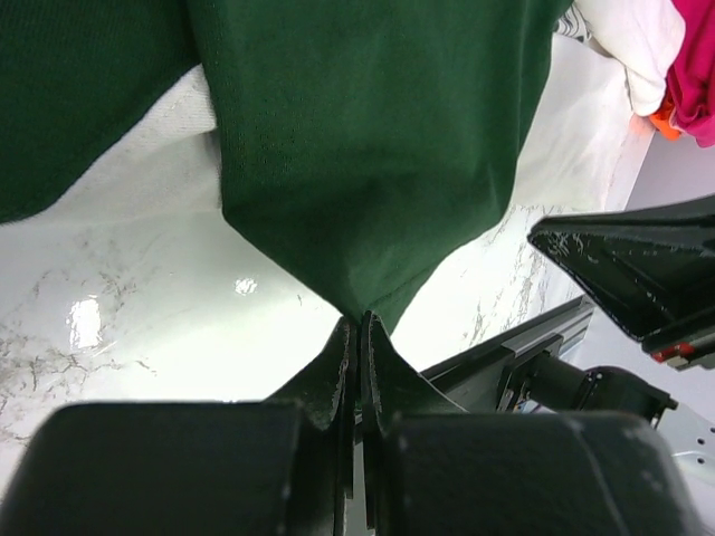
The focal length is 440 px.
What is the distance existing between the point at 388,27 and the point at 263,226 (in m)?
0.083

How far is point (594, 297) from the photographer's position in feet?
0.773

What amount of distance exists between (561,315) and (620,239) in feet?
1.435

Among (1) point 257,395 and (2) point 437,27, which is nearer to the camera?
(2) point 437,27

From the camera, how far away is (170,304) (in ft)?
0.504

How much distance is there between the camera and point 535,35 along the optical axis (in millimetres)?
220

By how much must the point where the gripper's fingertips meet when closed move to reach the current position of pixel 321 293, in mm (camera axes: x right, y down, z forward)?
(-13, -10, 4)

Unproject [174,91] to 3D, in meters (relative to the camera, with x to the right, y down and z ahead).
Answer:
(-0.047, -0.045, 0.109)

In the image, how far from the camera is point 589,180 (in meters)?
0.433

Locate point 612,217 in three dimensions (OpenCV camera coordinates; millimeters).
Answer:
(129, -27, 224)

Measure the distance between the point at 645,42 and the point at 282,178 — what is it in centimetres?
39.5

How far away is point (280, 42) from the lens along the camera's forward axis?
127 mm

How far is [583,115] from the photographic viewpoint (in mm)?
354

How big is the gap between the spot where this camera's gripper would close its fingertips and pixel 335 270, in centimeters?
2.1

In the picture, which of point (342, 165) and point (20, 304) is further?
point (342, 165)

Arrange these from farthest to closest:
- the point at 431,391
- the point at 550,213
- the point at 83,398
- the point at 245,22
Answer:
the point at 550,213, the point at 83,398, the point at 245,22, the point at 431,391

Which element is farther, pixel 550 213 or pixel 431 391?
pixel 550 213

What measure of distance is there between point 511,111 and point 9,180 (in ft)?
0.693

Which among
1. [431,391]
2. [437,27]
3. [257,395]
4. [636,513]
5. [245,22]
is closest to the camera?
[636,513]

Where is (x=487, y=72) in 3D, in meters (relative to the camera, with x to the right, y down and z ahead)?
(0.059, -0.095, 0.208)

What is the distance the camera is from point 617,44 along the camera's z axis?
1.118ft

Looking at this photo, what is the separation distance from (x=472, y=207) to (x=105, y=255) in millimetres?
163

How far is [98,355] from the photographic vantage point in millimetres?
141

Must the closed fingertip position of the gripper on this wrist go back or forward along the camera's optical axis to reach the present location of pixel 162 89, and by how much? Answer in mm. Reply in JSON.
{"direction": "back", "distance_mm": 41}

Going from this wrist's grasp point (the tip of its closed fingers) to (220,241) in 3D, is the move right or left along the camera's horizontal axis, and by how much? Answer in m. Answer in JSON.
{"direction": "left", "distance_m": 0.051}

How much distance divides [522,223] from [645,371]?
560 mm

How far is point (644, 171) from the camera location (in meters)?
0.716
